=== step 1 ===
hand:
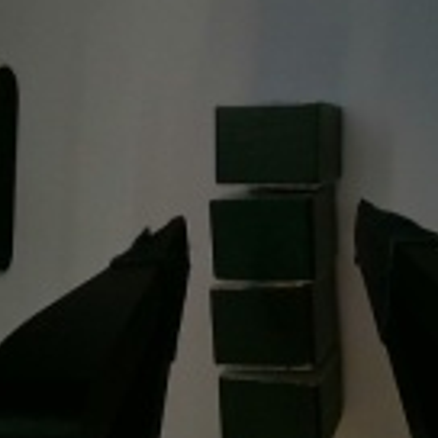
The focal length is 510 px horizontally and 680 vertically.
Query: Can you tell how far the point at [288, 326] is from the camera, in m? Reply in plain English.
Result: 0.159 m or so.
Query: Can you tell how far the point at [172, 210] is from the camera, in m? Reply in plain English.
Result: That's 0.214 m.
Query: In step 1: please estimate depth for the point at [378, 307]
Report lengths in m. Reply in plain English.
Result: Looks like 0.130 m.
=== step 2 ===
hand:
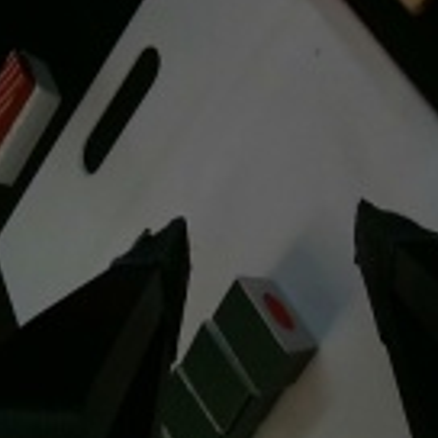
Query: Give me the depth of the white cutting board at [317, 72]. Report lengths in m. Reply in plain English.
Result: Approximately 0.255 m.
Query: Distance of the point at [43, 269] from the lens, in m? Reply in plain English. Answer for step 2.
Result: Maybe 0.346 m.
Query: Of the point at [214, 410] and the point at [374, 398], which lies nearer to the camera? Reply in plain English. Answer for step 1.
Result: The point at [374, 398] is in front.
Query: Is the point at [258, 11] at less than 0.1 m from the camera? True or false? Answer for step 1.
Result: False
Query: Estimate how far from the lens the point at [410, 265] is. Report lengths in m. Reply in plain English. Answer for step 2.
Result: Estimated at 0.107 m.
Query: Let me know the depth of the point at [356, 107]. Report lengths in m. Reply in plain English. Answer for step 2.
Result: Roughly 0.242 m.
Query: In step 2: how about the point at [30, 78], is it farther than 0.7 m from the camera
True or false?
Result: False
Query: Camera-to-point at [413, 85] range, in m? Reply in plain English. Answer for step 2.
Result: That's 0.232 m.
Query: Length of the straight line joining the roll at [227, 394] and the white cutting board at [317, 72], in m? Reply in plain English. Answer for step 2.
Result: About 0.127 m, straight-line.
